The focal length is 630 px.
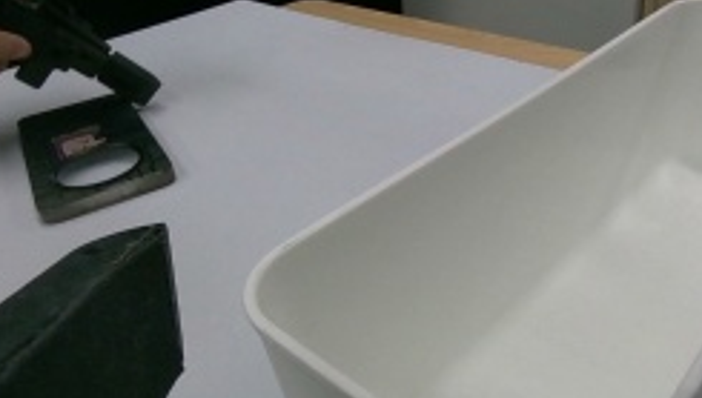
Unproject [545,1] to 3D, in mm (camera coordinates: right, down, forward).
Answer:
(510, -517, 1580)

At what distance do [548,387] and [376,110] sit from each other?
272 millimetres

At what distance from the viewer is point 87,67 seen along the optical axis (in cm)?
47.1

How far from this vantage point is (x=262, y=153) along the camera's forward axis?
41.7 centimetres

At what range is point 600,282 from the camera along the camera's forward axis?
0.868 ft

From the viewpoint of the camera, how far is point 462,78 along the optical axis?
481mm

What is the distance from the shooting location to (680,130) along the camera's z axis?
1.020 feet

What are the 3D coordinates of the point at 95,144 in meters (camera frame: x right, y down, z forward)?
(-0.170, -0.037, 0.443)

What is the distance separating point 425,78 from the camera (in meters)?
0.490

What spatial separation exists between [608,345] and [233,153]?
0.273 meters

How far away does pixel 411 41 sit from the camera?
22.50 inches

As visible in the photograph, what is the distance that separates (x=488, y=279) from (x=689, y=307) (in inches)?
3.51

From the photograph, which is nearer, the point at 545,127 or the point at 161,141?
the point at 545,127

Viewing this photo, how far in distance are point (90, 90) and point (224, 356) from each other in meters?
0.377

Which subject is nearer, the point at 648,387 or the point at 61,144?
the point at 648,387

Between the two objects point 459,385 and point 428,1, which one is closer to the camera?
point 459,385

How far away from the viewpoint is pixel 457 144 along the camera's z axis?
195 mm

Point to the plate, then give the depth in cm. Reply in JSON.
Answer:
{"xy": [95, 161], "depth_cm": 43.3}
